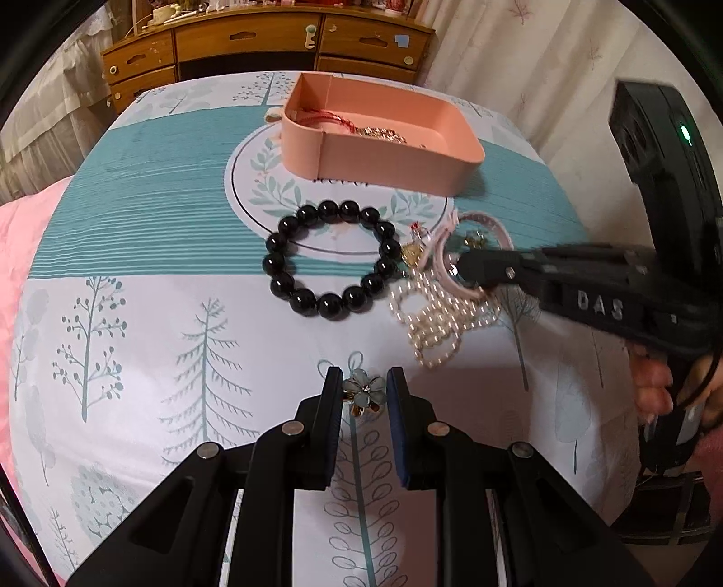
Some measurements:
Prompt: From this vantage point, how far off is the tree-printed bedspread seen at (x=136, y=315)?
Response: Approximately 5.5 in.

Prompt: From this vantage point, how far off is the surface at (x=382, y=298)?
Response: Approximately 7.0 in.

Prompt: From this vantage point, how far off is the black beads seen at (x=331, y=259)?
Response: Approximately 7.2 in.

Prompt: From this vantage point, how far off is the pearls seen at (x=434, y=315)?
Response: Approximately 7.1 in.

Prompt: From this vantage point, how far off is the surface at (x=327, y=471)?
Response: Approximately 2.6 in.

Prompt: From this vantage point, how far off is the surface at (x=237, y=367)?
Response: Approximately 5.7 in.

